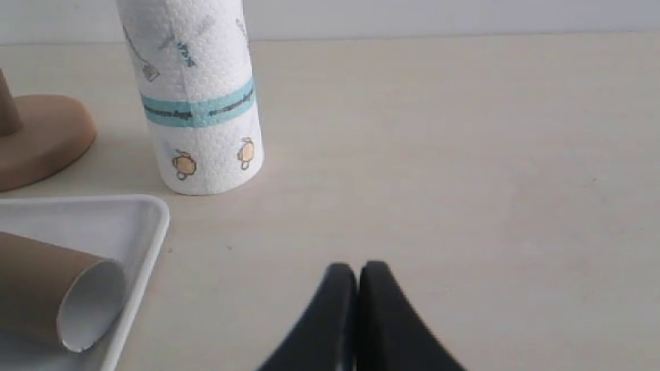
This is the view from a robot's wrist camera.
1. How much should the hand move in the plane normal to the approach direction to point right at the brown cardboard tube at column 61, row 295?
15.9 centimetres left, 10.6 centimetres down
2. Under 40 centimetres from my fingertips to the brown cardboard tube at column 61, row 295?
yes
